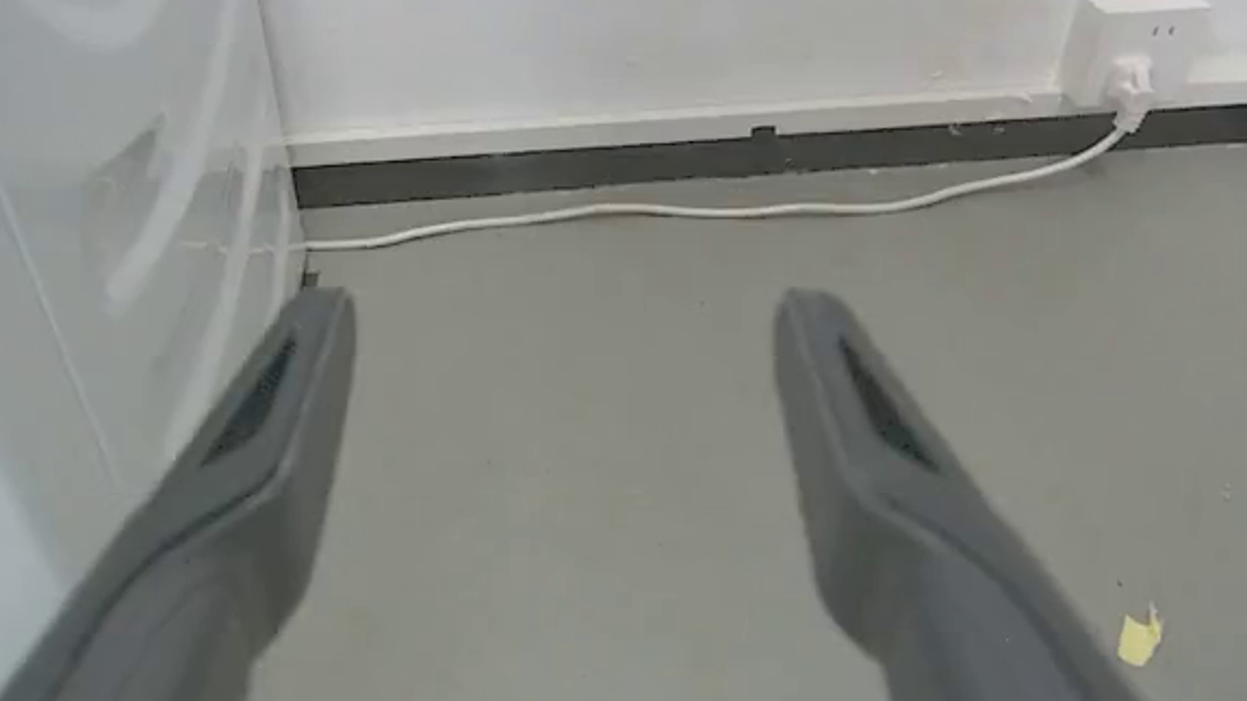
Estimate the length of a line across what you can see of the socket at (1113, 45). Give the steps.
Physical size: about 11.3 cm
Edge pixels: (1065, 45), (1202, 45)
Size in pixels = 1202 - 1065 = 137 px
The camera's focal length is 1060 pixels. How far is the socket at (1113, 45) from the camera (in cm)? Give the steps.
Depth = focal length * physical size / size in pixels = 1060 * 11.3 / 137 = 87.4 cm
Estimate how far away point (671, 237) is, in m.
0.902
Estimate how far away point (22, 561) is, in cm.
36.7
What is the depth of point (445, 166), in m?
0.904
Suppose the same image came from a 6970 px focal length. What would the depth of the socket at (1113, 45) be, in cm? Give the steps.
Depth = focal length * physical size / size in pixels = 6970 * 11.3 / 137 = 574.9 cm
